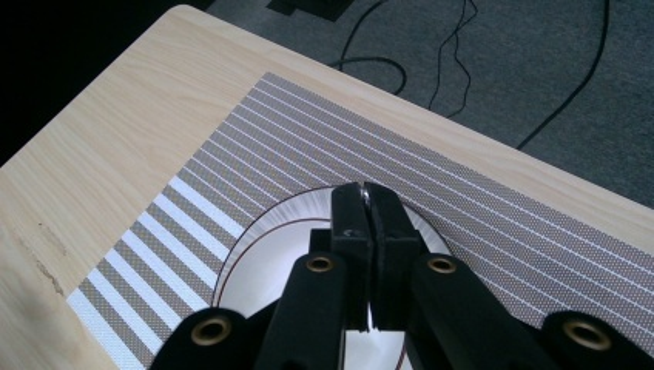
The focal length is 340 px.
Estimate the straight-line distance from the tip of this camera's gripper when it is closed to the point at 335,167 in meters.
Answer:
0.201

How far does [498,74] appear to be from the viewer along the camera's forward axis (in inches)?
44.69

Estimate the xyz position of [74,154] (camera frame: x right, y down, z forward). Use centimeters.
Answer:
(-29.3, -3.5, 38.8)

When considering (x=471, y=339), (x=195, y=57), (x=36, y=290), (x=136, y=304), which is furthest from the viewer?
(x=195, y=57)

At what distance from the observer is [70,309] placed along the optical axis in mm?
307

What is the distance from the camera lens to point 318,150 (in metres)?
0.323

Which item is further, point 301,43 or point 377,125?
point 301,43

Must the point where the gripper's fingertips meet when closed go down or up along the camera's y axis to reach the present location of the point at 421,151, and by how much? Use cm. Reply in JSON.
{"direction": "up", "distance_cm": 3.6}

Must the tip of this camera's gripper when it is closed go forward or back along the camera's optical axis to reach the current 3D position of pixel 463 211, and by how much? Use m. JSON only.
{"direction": "forward", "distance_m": 0.159}

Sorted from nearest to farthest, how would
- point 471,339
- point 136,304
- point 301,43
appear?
point 471,339 → point 136,304 → point 301,43

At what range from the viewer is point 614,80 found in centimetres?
104.5

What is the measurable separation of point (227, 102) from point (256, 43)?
3.47 inches

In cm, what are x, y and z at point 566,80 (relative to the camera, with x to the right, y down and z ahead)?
(77.8, -33.6, 107.7)

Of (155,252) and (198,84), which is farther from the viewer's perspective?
(198,84)

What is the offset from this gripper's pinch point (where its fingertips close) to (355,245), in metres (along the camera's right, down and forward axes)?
(-0.002, 0.007, -0.036)

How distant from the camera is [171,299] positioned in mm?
291

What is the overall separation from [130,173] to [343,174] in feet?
0.761

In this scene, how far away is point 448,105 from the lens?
3.691 ft

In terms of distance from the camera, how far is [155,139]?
0.372m

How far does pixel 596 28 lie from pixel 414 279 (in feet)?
4.922

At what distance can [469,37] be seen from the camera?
1.221 metres

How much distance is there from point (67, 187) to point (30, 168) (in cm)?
7.0

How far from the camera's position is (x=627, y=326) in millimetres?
220

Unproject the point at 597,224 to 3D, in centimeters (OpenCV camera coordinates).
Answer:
(20.2, 3.0, 24.8)

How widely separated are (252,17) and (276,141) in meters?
1.381

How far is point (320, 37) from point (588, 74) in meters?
0.948

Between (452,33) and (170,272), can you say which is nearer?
(170,272)
